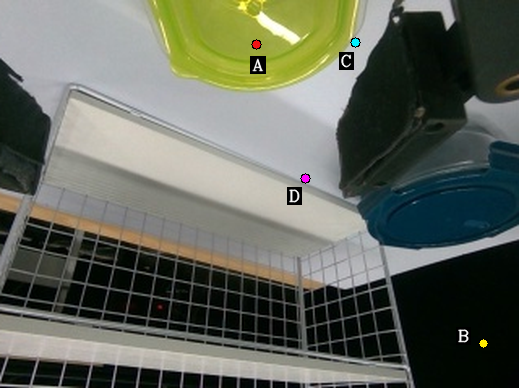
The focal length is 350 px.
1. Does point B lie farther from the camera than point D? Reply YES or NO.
YES.
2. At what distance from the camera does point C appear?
About 26.3 centimeters.
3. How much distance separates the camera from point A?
About 19.6 centimeters.
